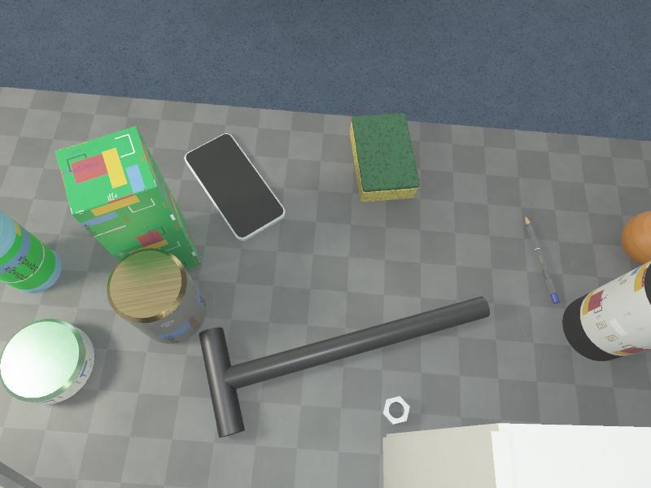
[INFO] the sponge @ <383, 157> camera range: 61.6cm.
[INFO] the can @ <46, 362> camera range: 50.6cm.
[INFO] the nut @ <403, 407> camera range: 52.8cm.
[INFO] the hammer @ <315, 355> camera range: 53.1cm.
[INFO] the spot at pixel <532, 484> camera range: 21.9cm.
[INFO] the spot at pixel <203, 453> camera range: 51.3cm.
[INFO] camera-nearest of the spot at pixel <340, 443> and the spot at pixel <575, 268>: The spot at pixel <340, 443>.
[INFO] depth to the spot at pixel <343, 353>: 53.6cm.
